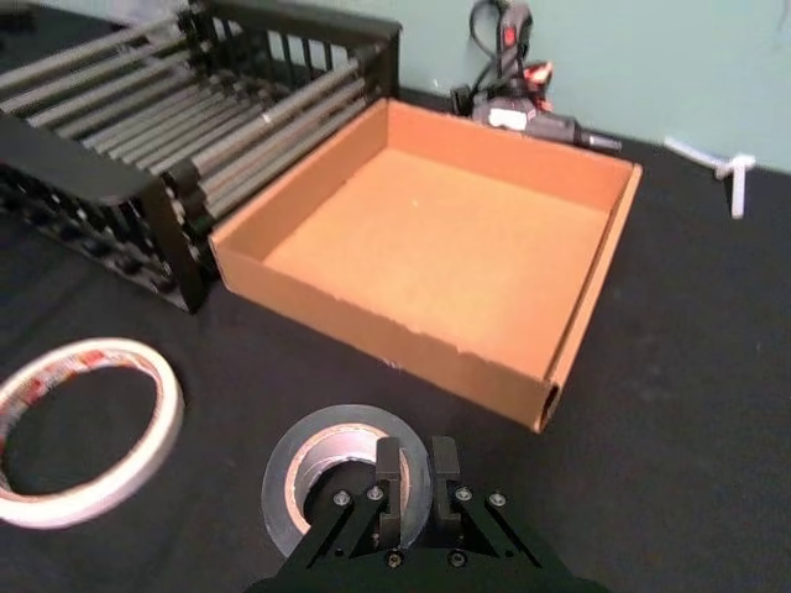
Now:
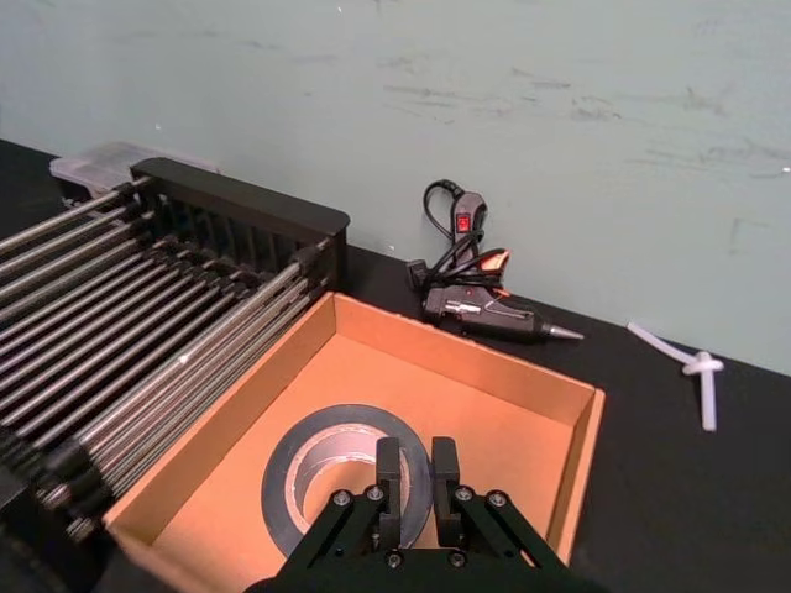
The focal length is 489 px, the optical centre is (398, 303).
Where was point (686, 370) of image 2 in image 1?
[718, 173]
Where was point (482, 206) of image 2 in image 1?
[528, 20]
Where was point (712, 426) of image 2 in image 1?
[741, 214]
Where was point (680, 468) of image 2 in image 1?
[707, 243]
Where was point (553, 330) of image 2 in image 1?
[592, 139]
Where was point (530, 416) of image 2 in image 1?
[570, 206]
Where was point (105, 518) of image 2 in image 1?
[212, 239]
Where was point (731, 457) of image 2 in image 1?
[755, 236]
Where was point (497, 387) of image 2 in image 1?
[540, 180]
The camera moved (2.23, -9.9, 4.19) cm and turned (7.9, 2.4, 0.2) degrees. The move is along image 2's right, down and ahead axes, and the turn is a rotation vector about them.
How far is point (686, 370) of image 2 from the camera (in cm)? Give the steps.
Match in image 1: (718, 173)
Lens distortion: small
Corrected for the turn = (718, 173) rotated by (-7.9, -2.4, -0.2) degrees = (681, 244)
Shift in y = 244 - 370 = -126 px
Pixels from centre = 244 - 303 = -59 px
Depth = (focal length * move down - pixels from centre * move ahead) / shift = (489 * (-9.9) - (-59) * 4.19) / (-126) = (-4841.1 - (-247.21)) / (-126) = -4593.89 / (-126) = 36.5 cm
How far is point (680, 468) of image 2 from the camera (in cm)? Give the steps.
Match in image 1: (707, 243)
Lens distortion: small
Corrected for the turn = (707, 243) rotated by (-7.9, -2.4, -0.2) degrees = (677, 310)
Shift in y = 310 - 468 = -158 px
Pixels from centre = 310 - 303 = 7 px
Depth = (focal length * move down - pixels from centre * move ahead) / shift = (489 * (-9.9) - 7 * 4.19) / (-158) = (-4841.1 - 29.33) / (-158) = -4870.43 / (-158) = 30.8 cm
